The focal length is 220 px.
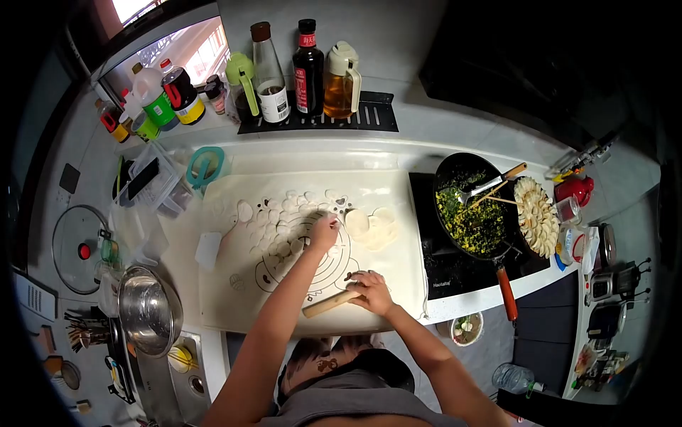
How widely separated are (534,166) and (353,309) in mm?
1130

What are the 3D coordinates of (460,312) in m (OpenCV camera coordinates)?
(0.400, 0.322, 0.598)

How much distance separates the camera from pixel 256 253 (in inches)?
24.06

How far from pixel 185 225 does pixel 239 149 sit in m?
0.329

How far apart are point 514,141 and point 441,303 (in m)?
0.808

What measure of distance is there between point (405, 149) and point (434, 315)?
1.857 feet

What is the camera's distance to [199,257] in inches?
22.72

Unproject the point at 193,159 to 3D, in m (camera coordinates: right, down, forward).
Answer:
(-0.493, -0.186, 0.596)

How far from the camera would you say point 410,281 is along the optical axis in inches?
24.20

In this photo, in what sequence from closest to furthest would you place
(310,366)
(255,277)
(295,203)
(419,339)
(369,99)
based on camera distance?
1. (419,339)
2. (310,366)
3. (369,99)
4. (255,277)
5. (295,203)

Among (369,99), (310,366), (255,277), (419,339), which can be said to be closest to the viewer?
(419,339)

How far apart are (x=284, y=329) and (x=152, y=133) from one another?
78.0 cm

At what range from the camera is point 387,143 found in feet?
2.329

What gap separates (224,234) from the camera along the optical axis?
1.999ft

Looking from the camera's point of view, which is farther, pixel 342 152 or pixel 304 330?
pixel 342 152

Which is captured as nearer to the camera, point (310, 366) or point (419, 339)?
point (419, 339)

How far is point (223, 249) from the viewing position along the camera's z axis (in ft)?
1.976

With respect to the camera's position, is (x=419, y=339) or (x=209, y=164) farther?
(x=209, y=164)

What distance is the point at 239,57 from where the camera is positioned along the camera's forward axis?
33.1 cm

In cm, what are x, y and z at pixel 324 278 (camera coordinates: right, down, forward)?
(-4.7, 18.0, 61.1)

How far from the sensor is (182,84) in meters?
0.431

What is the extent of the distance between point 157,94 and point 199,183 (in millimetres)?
346

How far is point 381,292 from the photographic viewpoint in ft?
1.794
